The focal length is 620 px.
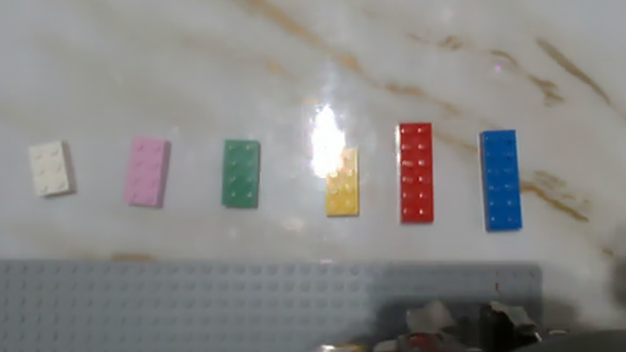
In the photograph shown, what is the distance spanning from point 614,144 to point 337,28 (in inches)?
5.89

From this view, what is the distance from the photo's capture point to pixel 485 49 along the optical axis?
12.23 inches

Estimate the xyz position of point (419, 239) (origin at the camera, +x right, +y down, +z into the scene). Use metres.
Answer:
(0.052, 0.031, 0.303)

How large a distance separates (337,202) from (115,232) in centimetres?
10.9

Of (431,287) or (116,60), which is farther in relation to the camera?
(116,60)

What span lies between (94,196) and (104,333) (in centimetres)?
6.6

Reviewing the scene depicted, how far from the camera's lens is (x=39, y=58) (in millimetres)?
322

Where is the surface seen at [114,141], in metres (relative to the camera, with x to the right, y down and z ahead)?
(-0.097, -0.017, 0.317)

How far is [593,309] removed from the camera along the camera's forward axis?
295mm

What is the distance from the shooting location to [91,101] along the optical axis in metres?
0.319

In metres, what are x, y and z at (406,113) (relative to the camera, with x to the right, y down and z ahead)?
(0.047, -0.031, 0.310)

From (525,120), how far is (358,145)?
3.33 inches

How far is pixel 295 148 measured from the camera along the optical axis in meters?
0.311

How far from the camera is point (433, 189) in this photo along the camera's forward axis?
30.5 cm

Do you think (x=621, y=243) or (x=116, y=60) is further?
(x=116, y=60)

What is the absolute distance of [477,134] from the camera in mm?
307

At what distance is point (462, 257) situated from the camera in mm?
301

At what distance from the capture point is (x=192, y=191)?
31.2 cm

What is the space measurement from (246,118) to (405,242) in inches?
3.93

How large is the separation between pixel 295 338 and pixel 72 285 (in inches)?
4.28
